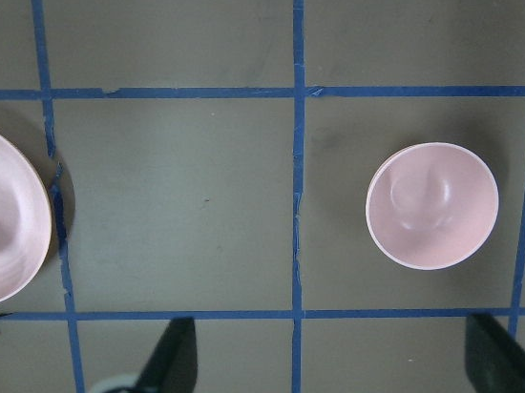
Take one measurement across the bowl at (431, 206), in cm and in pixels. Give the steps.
Real span ≈ 11.7 cm
Edge pixels: (432, 142), (432, 269)
Span in the image = 269 − 142 = 127 px
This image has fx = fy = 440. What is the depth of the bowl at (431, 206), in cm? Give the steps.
Depth = focal length × real span ÷ span in the image = 440 × 11.7 ÷ 127 = 40.5 cm
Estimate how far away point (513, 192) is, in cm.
45.2
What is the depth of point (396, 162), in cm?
43.8
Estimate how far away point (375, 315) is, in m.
0.478
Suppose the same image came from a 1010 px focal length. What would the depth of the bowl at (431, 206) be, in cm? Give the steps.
Depth = focal length × real span ÷ span in the image = 1010 × 11.7 ÷ 127 = 93.0 cm
